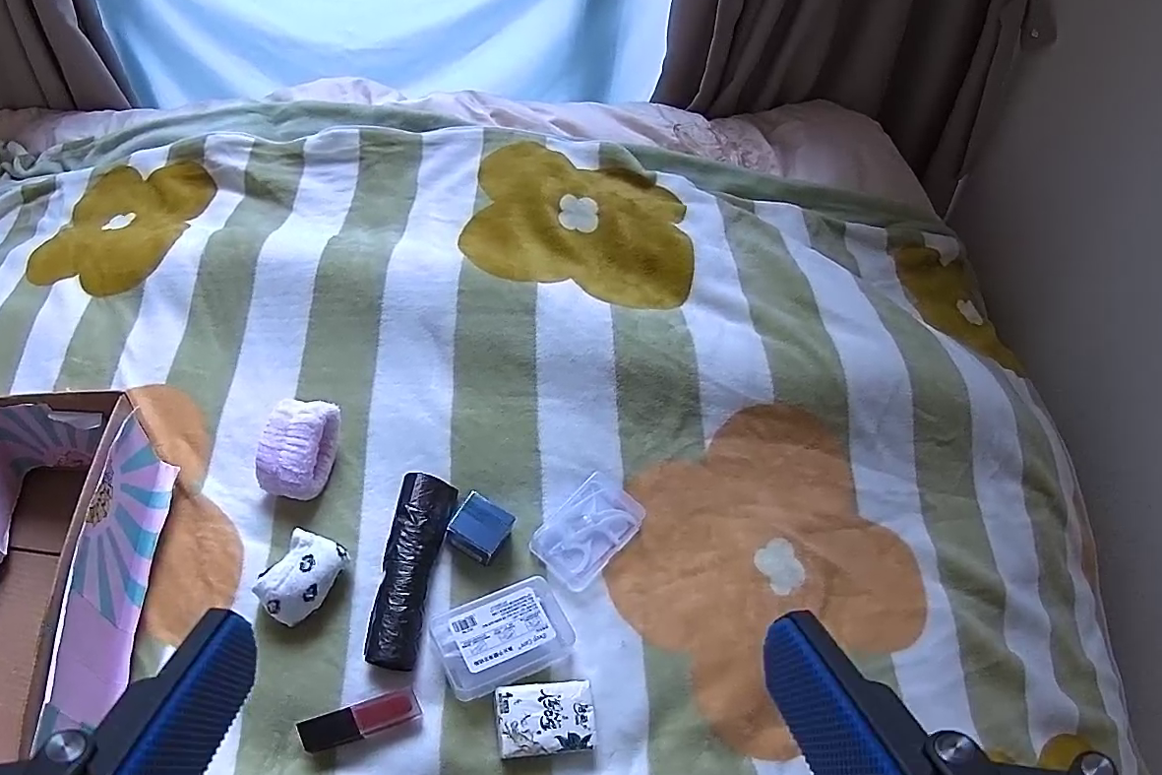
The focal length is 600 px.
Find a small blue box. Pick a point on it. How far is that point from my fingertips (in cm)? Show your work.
Where the fingertips would meet: pixel (510, 610), depth ≈ 12.9 cm
Small blue box: pixel (478, 525), depth ≈ 42.9 cm
Ahead = object depth − fingertip depth = 42.9 − 12.9 = 30.0 cm
Right of the fingertips ≈ -2.0 cm
Down from the fingertips ≈ 2.1 cm
Distance = √(ahead² + right² + down²) = √(30.0² + (-2.0)² + 2.1²) = 30.1 cm
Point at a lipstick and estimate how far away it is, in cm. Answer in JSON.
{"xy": [357, 719], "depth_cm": 35.3}
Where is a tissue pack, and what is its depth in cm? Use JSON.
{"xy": [546, 719], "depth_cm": 35.5}
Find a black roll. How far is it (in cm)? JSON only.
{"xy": [410, 568], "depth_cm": 41.8}
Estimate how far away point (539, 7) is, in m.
0.857
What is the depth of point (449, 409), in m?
0.503
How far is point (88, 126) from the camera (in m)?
0.740
